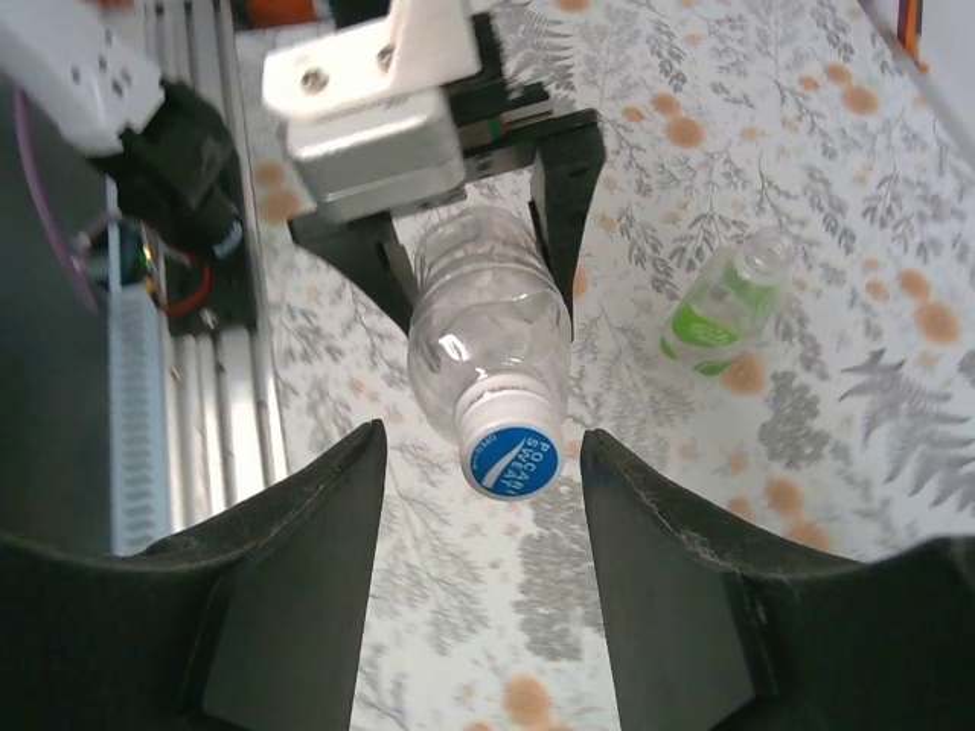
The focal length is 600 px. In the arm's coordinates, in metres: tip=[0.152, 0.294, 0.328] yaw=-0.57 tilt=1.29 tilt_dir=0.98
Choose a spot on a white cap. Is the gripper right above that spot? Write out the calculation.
White cap: at (511, 454)
Where the gripper would land: (481, 454)
Gap right in the image ≈ 0.008 m
Gap up in the image ≈ 0.000 m
Image right, in the arm's axes = (cos(yaw), sin(yaw)) = (cos(-0.57), sin(-0.57)) = (0.842, -0.540)
Image up, in the arm's axes = (-sin(yaw), cos(yaw)) = (0.540, 0.842)
Move = gap right · image right + gap up · image up = 0.008 · (0.842, -0.540) + 0.000 · (0.540, 0.842) = (0.007, -0.004) m
Target = tip + move = (0.152, 0.294) + (0.007, -0.004) = (0.159, 0.290) m
Distance to move = √(0.007² + (-0.004)²) = 0.008 m
Lined up (within 0.02 m)? 0.008 < 0.02, so yes
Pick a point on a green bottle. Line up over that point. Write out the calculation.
Green bottle: at (716, 312)
Where the gripper would land: (481, 454)
Gap right in the image ≈ 0.165 m
Gap up in the image ≈ 0.153 m
Image right, in the arm's axes = (cos(yaw), sin(yaw)) = (cos(-0.57), sin(-0.57)) = (0.842, -0.540)
Image up, in the arm's axes = (-sin(yaw), cos(yaw)) = (0.540, 0.842)
Move = gap right · image right + gap up · image up = 0.165 · (0.842, -0.540) + 0.153 · (0.540, 0.842) = (0.222, 0.040) m
Target = tip + move = (0.152, 0.294) + (0.222, 0.040) = (0.374, 0.334) m
Distance to move = √(0.222² + 0.040²) = 0.226 m
Lined up before the move (within 0.02 m)? 0.226 ≥ 0.02, so no
